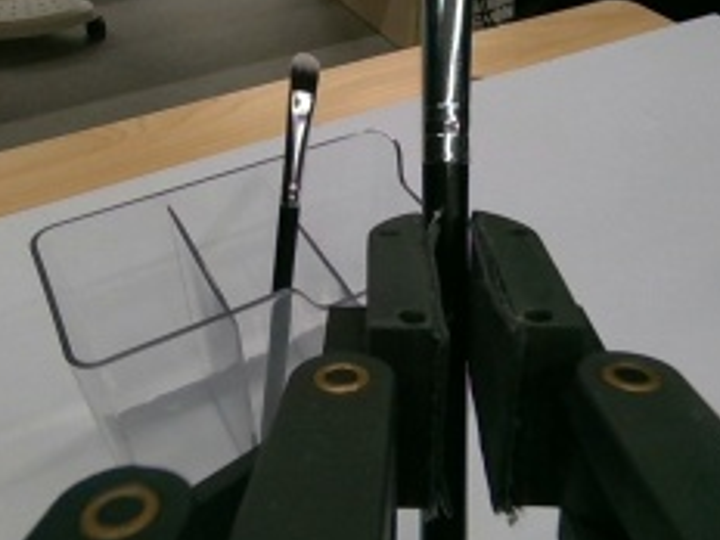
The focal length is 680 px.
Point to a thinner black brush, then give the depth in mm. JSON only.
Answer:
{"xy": [290, 193], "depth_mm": 235}

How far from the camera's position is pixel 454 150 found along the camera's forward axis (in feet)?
0.28

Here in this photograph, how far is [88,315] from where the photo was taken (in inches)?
8.59

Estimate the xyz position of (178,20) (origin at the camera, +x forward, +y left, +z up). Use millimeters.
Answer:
(1867, 509, 703)

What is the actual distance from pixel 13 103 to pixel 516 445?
172.6 cm

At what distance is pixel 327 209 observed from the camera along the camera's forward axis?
261 millimetres

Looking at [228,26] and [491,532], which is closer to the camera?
[491,532]

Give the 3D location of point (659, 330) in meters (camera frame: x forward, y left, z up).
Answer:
(0.319, -0.143, -0.029)

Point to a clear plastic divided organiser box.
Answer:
(128, 327)

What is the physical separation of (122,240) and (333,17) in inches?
72.14

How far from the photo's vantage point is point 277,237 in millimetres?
242

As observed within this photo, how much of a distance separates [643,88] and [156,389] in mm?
426

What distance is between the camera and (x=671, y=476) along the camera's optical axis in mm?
57

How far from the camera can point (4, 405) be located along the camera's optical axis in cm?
28.4

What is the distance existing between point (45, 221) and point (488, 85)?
0.30 metres

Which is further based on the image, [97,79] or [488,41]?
[97,79]

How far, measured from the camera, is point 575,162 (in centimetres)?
41.3

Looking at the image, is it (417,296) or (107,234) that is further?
(107,234)

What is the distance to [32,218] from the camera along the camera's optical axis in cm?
36.6

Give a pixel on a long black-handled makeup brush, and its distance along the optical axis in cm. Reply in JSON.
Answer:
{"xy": [442, 94], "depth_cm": 8.6}
